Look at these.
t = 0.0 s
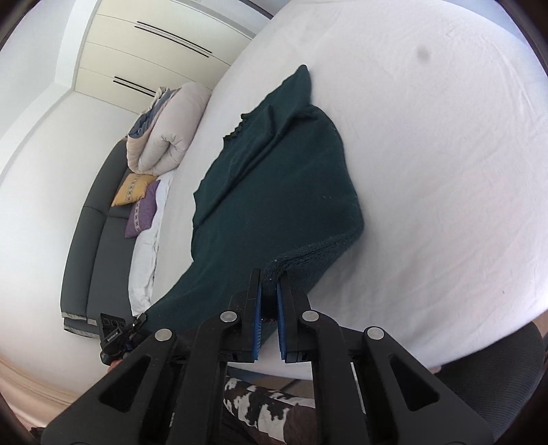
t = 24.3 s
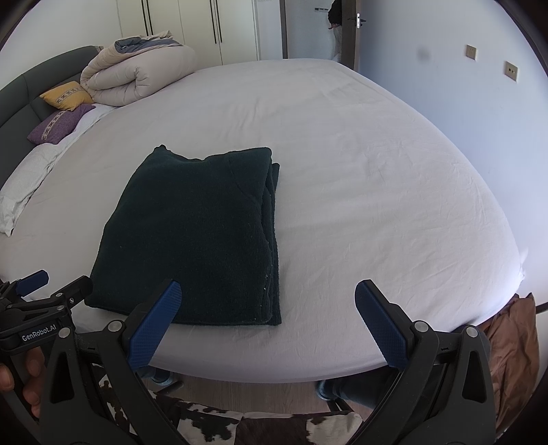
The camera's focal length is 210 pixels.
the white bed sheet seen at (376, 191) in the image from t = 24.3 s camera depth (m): 0.29
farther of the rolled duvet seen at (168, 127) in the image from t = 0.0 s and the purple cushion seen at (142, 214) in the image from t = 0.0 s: purple cushion
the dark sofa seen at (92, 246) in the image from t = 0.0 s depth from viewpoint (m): 1.41
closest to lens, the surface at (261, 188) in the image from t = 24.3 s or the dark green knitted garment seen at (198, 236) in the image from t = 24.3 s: dark green knitted garment seen at (198, 236) in the image from t = 24.3 s
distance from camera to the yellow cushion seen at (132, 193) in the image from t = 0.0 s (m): 1.55
